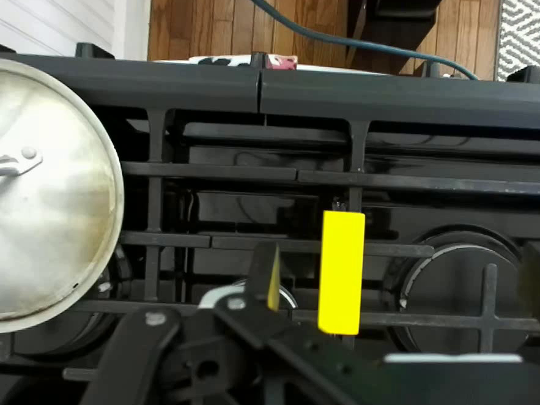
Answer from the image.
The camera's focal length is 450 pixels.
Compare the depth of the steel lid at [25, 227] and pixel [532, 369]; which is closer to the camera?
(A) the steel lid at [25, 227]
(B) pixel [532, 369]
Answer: (B)
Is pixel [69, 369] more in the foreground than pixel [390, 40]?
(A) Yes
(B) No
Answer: (A)
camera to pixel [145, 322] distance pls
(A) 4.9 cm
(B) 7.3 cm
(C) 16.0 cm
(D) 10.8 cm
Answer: (D)
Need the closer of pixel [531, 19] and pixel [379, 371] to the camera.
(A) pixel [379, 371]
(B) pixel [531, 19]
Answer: (A)
